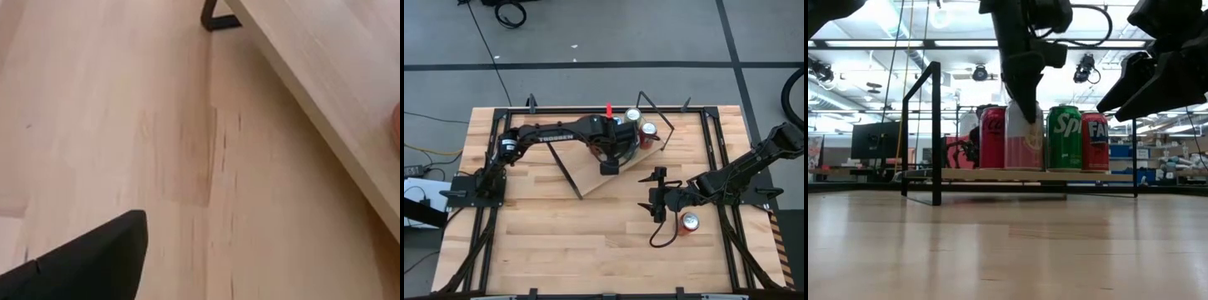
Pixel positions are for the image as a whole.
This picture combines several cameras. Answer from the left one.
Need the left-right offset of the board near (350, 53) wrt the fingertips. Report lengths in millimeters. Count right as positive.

+61

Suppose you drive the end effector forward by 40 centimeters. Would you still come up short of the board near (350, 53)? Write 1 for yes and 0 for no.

0

